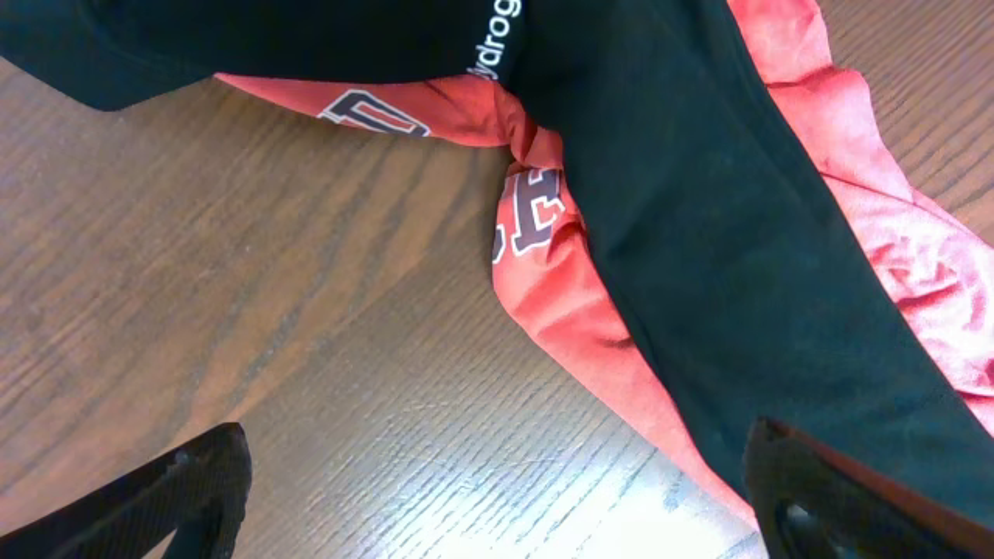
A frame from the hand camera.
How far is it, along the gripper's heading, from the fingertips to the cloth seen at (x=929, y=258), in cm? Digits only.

16.1

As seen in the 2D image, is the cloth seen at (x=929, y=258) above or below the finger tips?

above

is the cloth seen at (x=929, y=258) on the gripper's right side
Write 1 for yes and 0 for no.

1

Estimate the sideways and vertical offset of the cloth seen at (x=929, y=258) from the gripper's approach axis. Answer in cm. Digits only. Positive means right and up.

21.7, -2.4

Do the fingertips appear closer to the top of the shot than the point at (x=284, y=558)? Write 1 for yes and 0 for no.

1

